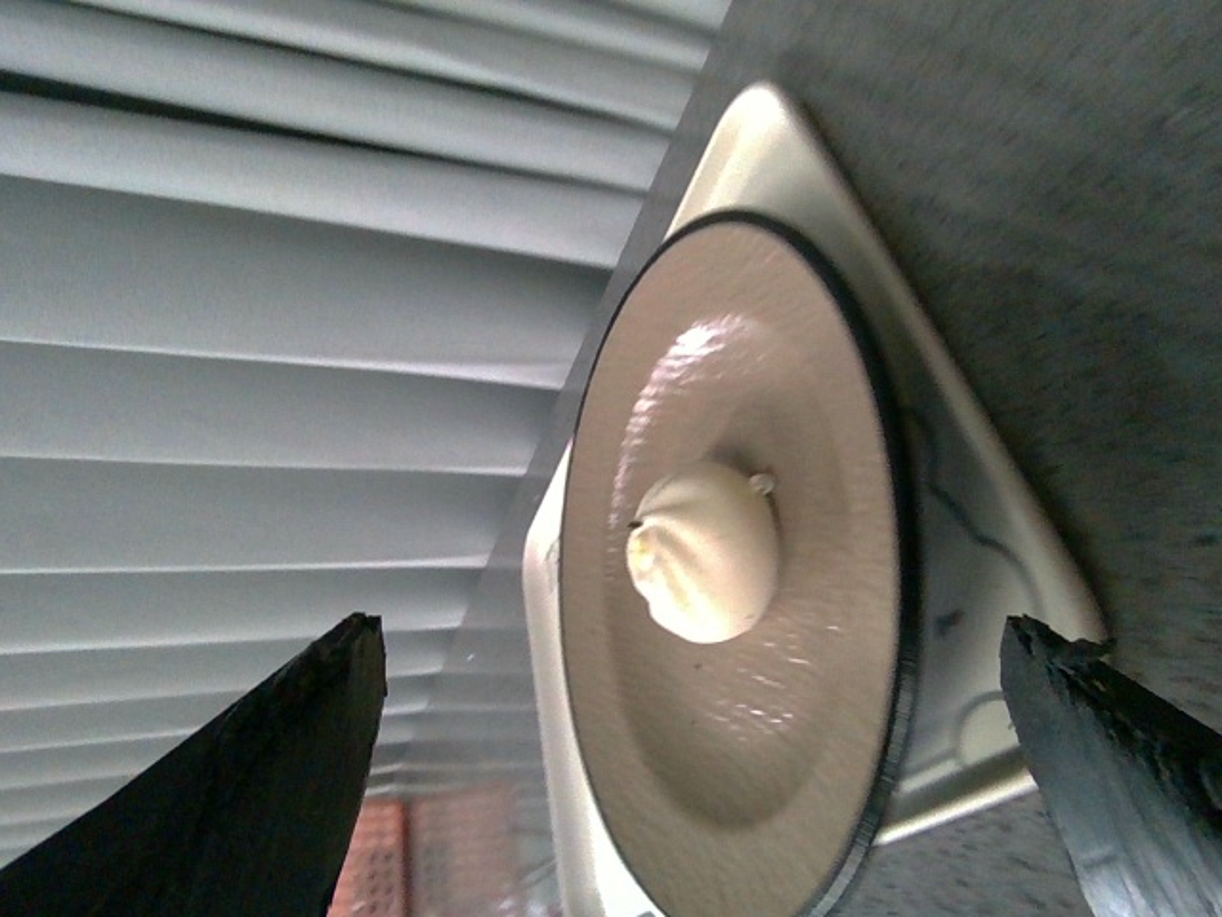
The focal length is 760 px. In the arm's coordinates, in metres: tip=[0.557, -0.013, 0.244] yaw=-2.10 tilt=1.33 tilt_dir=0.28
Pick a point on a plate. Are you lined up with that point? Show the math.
Plate: at (762, 365)
Where the gripper would land if lowered vertically: right of the image
Gap right in the image: about -0.099 m
Gap up in the image: about 0.080 m
Image right, in the arm's axes = (cos(yaw), sin(yaw)) = (cos(-2.10), sin(-2.10)) = (-0.505, -0.863)
Image up, in the arm's axes = (-sin(yaw), cos(yaw)) = (0.863, -0.505)
Move = gap right * image right + gap up * image up = -0.099 * (-0.505, -0.863) + 0.080 * (0.863, -0.505) = (0.119, 0.045) m
Goal = tip + move = (0.557, -0.013) + (0.119, 0.045) = (0.676, 0.032) m
Length of the move = sqrt(0.119^2 + 0.045^2) = 0.127 m
Lined up (within 0.02 m)? 0.127 >= 0.02, so no
